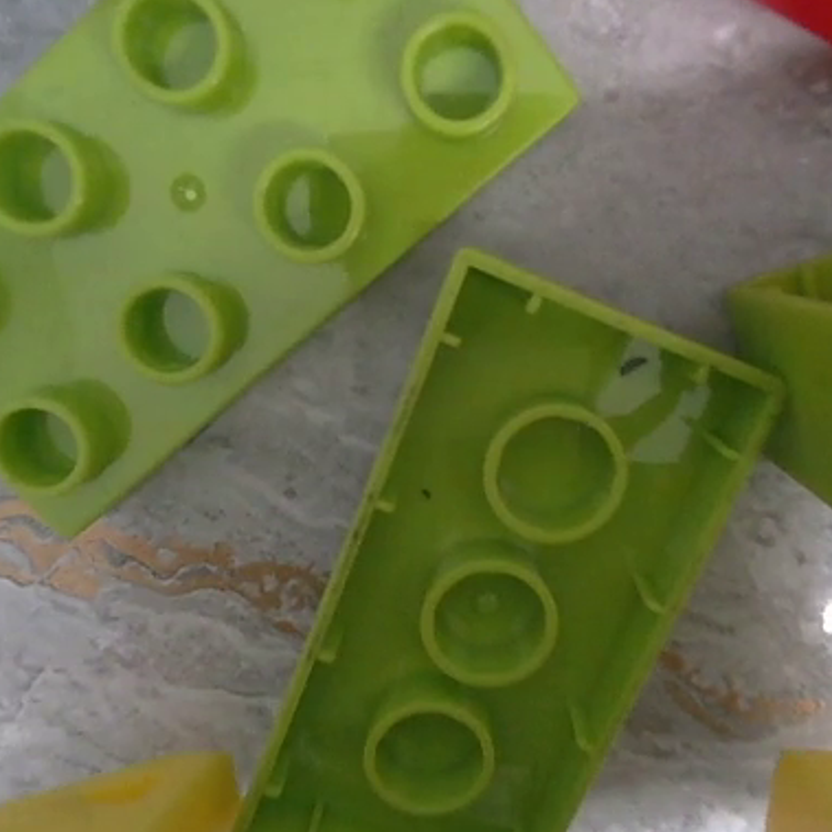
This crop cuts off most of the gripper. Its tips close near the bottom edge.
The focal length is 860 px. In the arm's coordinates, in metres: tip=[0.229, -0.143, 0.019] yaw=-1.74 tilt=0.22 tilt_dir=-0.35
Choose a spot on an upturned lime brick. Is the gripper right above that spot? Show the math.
Upturned lime brick: at (503, 606)
Where the gripper would land: (503, 799)
Gap right in the picture ≈ 0.000 m
Gap up in the picture ≈ 0.023 m
Picture right, in the arm's axes = (cos(yaw), sin(yaw)) = (cos(-1.74), sin(-1.74)) = (-0.168, -0.986)
Picture up, in the arm's axes = (-sin(yaw), cos(yaw)) = (0.986, -0.168)
Move = gap right × picture right + gap up × picture up = 0.000 × (-0.168, -0.986) + 0.023 × (0.986, -0.168) = (0.023, -0.004) m
Goal = tip + move = (0.229, -0.143) + (0.023, -0.004) = (0.252, -0.147) m
Distance to move = √(0.023² + (-0.004)²) = 0.023 m
Lined up (within 0.02 m)? 0.023 ≥ 0.02, so no
